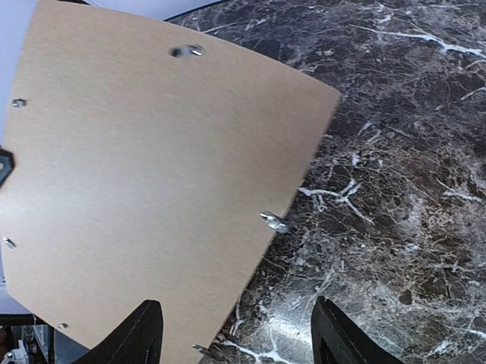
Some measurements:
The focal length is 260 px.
fingers to the brown board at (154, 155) how far
Answer in a sentence.
=> The gap between the jaw tips and the brown board is about 14.0 cm.
fingertips—the small metal clip at (274, 221) distance? Answer in a sentence.
=> The gap between the jaw tips and the small metal clip at (274, 221) is about 11.5 cm.
